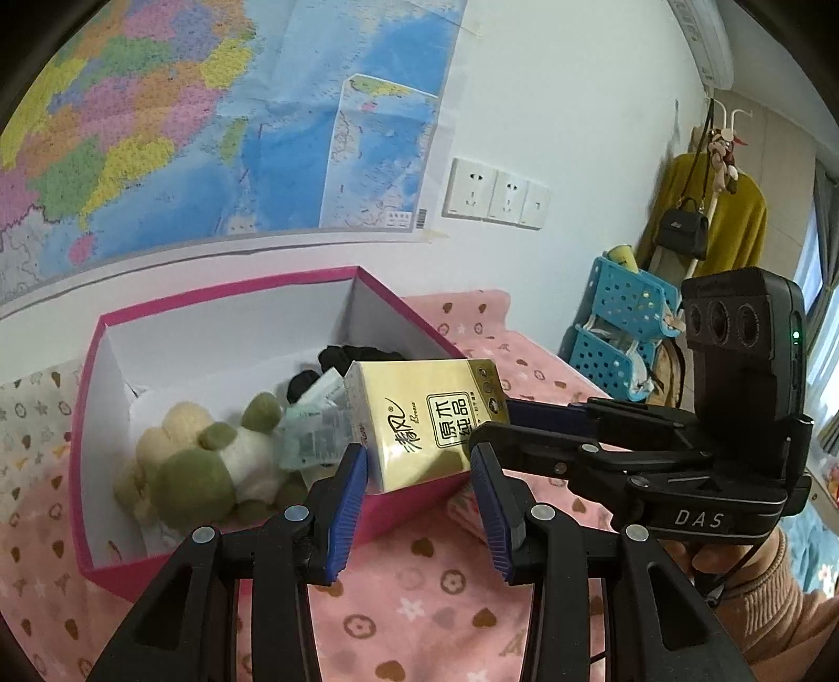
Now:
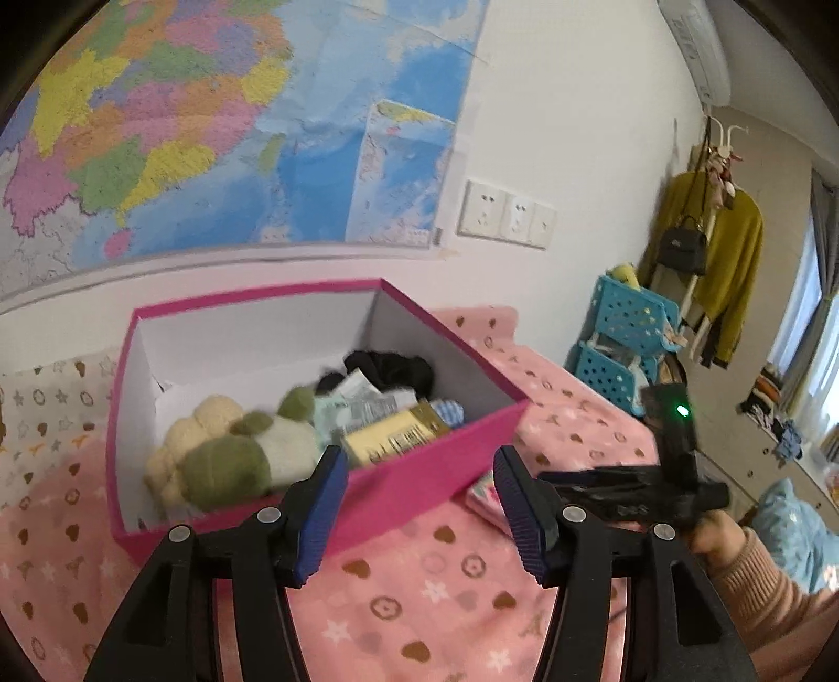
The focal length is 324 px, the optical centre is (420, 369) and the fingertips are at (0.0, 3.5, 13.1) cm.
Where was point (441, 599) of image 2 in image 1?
[417, 617]
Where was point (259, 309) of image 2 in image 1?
[227, 307]
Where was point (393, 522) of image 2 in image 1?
[368, 535]
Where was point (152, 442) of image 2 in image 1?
[126, 452]
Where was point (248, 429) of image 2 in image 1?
[211, 444]
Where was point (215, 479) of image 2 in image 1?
[183, 495]
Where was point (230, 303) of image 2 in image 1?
[198, 302]
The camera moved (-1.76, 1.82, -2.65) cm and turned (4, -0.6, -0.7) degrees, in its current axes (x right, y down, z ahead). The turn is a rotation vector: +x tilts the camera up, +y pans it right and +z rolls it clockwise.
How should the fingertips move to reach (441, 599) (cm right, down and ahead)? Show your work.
In image 1: (417, 617)
Lens distortion: too large to triangulate
Estimated depth ~ 19.2 cm
Right of the camera ~ 1.5 cm
Down from the camera ~ 16.8 cm
From the fingertips = (right, down, depth) - fingertips = (1.5, 16.8, 19.2) - (0.0, 3.5, 13.1) = (1.5, 13.3, 6.1) cm
Would the fingertips close on that exact spot? no
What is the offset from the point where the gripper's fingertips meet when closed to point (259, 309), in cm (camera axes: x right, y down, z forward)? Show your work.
In image 1: (227, 307)
Lens distortion: too large to triangulate
Estimated depth ~ 31.0 cm
Right of the camera ~ -17.2 cm
Down from the camera ~ -6.3 cm
From the fingertips = (right, down, depth) - fingertips = (-17.2, -6.3, 31.0) - (0.0, 3.5, 13.1) = (-17.2, -9.8, 17.9) cm
Would the fingertips close on that exact spot? no
